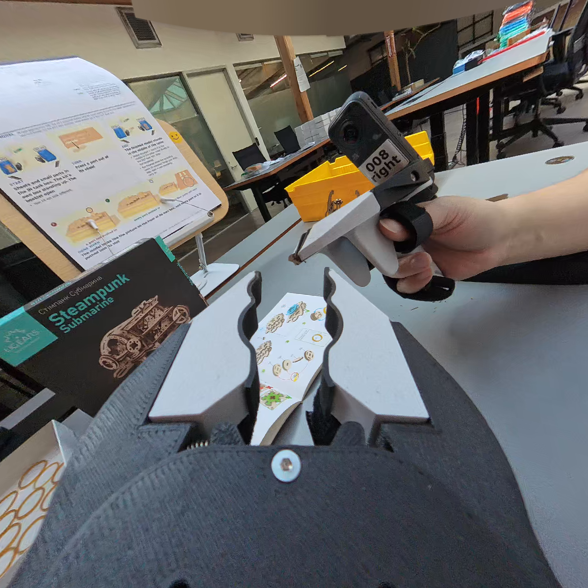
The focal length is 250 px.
Looking through the camera, point (491, 340) is about 222 mm away.
Between point (333, 186) and point (549, 37), the greater distance from the camera belongs to point (549, 37).
Taking depth into account, point (549, 37) and point (333, 186) are 2231 mm apart.
From the viewpoint, point (581, 57) is farther than point (273, 315) by approximately 1583 mm.
Relative to point (580, 262), point (516, 91) is further back by 1986 mm.
distance from point (580, 262) to point (581, 57) is roughly 3255 mm
